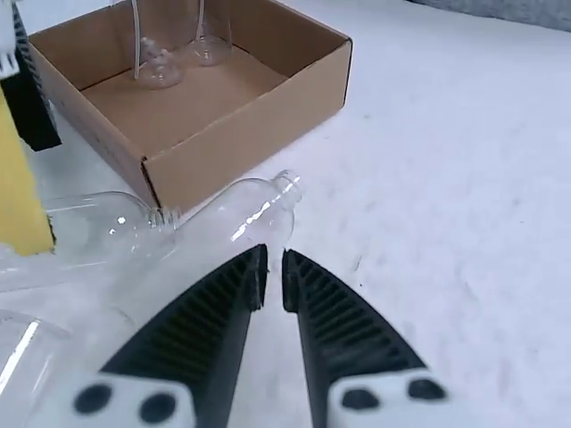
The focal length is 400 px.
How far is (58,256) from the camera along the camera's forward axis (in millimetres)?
213

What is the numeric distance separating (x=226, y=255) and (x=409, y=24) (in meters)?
0.279

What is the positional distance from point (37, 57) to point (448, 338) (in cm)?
27.7

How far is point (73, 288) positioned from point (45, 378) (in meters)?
0.044

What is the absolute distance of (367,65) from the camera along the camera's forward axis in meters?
0.321

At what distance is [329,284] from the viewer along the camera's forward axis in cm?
12.0

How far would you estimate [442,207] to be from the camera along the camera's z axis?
0.767 ft

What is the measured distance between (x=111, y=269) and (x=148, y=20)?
0.191m

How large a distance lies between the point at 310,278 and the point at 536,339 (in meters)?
0.129

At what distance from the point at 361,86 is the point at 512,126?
0.108 m

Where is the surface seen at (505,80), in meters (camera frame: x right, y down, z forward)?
(0.161, -0.102, 0.308)

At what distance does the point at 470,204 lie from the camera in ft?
0.771

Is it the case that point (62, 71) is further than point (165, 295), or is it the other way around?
point (62, 71)

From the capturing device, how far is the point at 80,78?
0.953 ft

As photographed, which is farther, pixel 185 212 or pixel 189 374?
pixel 185 212

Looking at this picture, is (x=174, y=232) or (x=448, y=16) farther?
(x=448, y=16)

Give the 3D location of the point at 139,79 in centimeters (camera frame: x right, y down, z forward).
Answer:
(-11.7, -10.2, 30.7)

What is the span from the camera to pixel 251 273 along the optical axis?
12.7 centimetres

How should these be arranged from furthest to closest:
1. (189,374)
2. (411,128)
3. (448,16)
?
1. (448,16)
2. (411,128)
3. (189,374)

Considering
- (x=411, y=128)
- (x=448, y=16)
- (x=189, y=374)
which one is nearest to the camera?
(x=189, y=374)

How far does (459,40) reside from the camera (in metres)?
0.344

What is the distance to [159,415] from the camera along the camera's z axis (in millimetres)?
69

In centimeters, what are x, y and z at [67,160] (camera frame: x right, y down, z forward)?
(-14.5, -3.4, 25.8)
